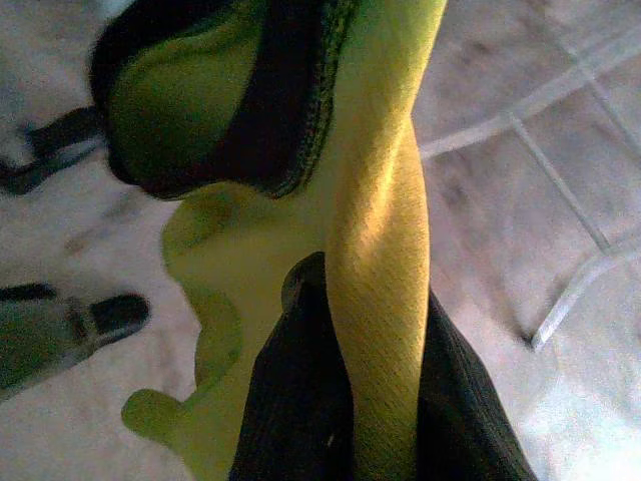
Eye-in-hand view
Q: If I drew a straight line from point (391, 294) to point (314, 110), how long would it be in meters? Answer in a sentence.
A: The actual distance between point (391, 294) and point (314, 110) is close to 0.033 m.
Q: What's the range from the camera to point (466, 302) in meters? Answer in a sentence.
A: From the look of it, point (466, 302) is 0.807 m from the camera.
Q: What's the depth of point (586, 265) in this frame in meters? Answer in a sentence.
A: The depth at point (586, 265) is 0.902 m.
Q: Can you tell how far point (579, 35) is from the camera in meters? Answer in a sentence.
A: Along the camera's viewing axis, point (579, 35) is 0.957 m out.
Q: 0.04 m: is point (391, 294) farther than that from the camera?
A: Yes
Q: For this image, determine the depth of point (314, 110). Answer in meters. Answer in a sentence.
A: The distance from the camera to point (314, 110) comes out to 0.068 m.
